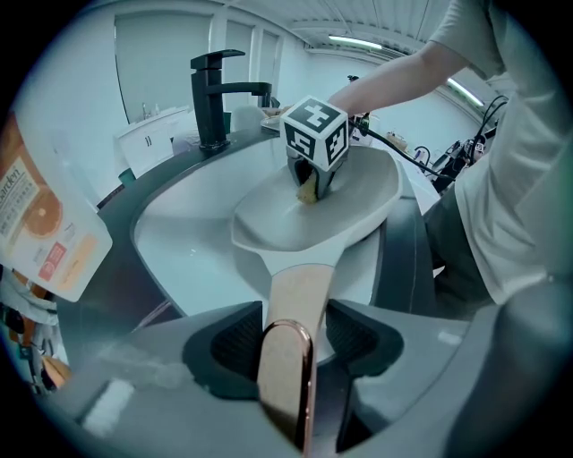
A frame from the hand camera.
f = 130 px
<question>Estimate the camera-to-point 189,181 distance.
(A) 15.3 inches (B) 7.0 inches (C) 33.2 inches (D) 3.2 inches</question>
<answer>B</answer>
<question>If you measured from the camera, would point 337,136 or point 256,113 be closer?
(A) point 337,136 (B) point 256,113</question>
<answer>A</answer>
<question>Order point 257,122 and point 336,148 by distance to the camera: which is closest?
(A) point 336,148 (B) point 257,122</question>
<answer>A</answer>
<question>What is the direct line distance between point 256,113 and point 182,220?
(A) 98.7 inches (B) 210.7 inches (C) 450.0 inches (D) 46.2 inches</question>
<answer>D</answer>
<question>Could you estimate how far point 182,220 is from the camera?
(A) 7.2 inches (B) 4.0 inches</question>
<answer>A</answer>
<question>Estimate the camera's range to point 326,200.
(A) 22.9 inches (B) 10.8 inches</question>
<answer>B</answer>
